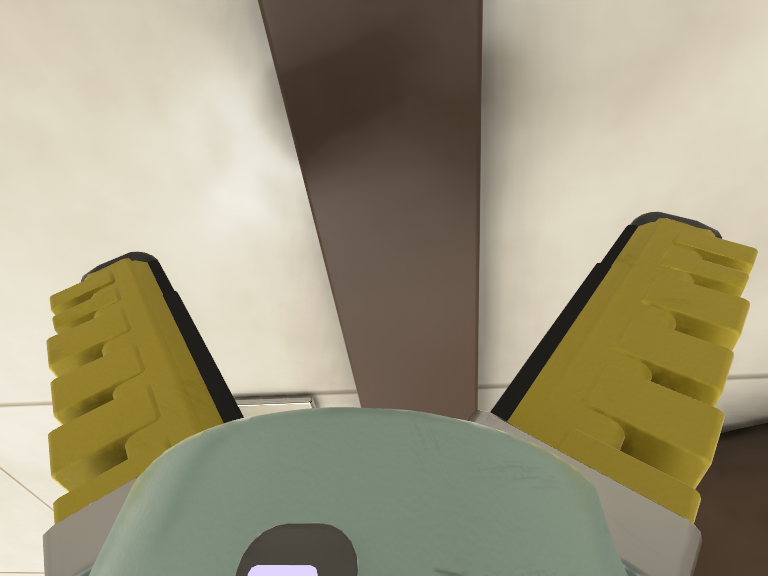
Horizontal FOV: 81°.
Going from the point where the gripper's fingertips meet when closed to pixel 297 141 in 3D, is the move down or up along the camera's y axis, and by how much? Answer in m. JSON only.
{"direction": "up", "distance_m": 0.045}

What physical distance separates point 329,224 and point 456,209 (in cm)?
4.6

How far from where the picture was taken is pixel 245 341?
24.8 cm

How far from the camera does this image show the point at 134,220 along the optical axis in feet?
0.659

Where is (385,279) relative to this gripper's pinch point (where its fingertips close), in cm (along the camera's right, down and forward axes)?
(0.0, -0.2, 5.9)

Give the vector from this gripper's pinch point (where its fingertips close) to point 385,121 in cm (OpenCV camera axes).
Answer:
(0.0, -5.0, 2.0)

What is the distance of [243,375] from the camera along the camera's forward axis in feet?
0.874

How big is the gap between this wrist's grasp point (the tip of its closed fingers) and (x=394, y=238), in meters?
0.050

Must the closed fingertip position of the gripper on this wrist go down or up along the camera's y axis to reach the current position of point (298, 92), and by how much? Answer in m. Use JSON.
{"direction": "up", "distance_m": 0.057}

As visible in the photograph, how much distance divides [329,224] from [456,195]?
0.046 meters

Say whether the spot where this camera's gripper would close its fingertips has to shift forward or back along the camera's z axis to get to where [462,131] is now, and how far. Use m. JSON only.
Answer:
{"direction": "forward", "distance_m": 0.021}

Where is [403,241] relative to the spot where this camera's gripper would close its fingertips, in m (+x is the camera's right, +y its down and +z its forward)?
(0.007, -0.016, 0.047)

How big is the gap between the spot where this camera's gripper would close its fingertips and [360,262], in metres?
0.056

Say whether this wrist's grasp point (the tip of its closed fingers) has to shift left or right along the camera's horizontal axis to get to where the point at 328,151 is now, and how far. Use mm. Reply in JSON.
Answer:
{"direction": "left", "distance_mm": 19}

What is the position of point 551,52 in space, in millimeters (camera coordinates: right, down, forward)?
(56, -79, 151)

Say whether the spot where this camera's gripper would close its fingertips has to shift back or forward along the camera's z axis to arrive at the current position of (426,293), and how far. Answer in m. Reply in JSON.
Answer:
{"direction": "forward", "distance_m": 0.063}

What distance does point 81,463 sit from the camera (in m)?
0.066

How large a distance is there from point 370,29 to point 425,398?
16.4 centimetres

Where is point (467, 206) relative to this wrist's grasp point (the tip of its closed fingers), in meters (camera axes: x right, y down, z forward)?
(0.028, -0.027, 0.037)

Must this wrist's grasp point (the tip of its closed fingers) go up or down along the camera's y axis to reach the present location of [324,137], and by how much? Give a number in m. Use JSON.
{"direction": "up", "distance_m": 0.046}
